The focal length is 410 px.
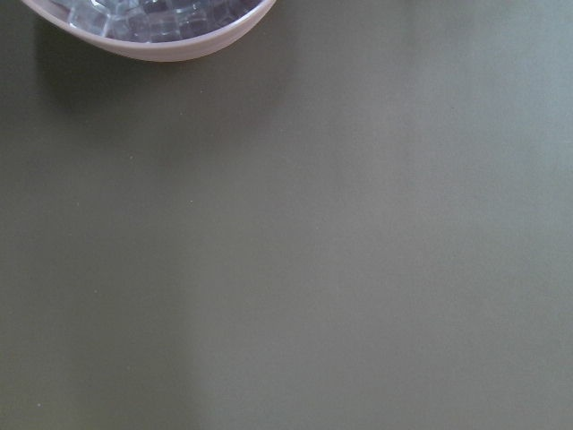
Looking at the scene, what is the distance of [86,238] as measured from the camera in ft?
1.049

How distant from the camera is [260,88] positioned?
13.24 inches

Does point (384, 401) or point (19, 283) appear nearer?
point (19, 283)

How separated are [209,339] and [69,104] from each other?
213 mm

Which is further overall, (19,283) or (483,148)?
(483,148)

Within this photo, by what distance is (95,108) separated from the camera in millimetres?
322

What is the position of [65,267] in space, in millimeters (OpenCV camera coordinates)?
(-170, 41, 318)

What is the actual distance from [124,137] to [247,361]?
0.202 metres

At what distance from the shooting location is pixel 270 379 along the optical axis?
33.2 cm

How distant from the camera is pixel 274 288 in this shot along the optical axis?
33.4 cm

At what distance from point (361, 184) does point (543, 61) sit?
199 mm

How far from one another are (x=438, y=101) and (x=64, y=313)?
347 millimetres

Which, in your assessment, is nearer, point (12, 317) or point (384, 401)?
point (12, 317)

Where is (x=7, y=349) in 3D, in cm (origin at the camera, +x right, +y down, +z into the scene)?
(-21.2, 10.3, 31.1)

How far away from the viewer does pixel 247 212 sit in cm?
33.3

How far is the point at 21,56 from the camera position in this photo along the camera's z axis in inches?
12.50

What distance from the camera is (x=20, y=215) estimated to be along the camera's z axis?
1.033 ft

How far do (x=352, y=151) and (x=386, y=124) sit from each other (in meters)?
0.038

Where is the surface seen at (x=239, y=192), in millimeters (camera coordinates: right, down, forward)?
(-39, -17, 333)

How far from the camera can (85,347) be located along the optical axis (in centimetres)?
31.7

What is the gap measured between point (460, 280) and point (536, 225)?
8.4 centimetres
